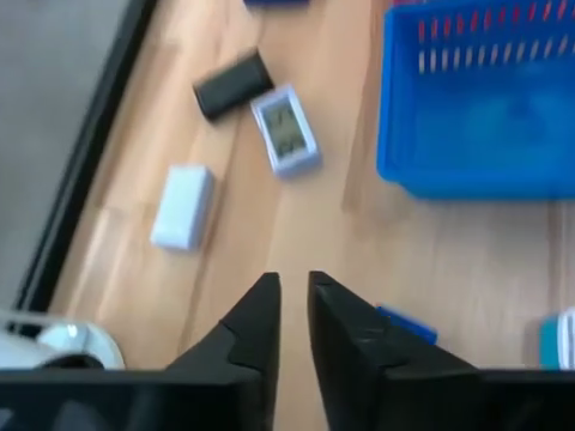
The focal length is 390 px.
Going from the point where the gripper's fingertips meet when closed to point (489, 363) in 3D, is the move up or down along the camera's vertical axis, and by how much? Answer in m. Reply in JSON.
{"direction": "down", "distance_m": 0.060}

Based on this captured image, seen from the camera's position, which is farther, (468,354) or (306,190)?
(306,190)

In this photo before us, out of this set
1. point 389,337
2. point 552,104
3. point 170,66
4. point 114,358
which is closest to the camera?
point 389,337

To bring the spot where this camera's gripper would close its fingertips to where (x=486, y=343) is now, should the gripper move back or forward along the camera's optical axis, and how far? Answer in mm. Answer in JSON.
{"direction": "forward", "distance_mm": 110}

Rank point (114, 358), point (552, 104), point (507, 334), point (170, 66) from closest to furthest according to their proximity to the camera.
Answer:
point (507, 334) → point (552, 104) → point (114, 358) → point (170, 66)

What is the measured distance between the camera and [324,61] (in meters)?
0.309

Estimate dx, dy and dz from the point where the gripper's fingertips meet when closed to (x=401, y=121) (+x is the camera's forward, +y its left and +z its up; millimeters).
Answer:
(128, -66, 76)

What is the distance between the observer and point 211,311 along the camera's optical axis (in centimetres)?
27.6

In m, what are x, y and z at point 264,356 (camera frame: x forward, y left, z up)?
(0.061, 0.004, -0.022)

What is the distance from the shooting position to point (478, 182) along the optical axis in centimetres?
19.7

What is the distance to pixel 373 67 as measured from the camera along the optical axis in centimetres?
29.4

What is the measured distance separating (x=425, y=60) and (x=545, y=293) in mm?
161

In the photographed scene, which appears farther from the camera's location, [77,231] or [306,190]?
[77,231]

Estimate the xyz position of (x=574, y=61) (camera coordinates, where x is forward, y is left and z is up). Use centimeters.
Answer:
(24.7, -17.3, 9.3)

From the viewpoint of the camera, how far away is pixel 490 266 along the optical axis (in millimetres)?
230

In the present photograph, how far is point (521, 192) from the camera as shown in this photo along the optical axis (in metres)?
0.215

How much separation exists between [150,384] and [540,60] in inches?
11.79

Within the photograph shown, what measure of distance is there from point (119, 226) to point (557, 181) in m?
0.304

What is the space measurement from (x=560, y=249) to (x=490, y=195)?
45 mm

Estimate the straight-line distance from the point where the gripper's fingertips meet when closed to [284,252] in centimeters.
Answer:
16.3

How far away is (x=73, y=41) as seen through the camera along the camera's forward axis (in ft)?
5.873

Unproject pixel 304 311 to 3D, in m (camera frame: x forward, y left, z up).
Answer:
(0.256, -0.011, -0.063)

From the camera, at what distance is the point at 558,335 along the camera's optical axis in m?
0.185

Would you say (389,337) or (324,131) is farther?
(324,131)

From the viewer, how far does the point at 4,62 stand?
1.939 m

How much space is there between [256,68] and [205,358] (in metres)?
0.283

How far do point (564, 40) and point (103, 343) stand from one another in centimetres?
36.3
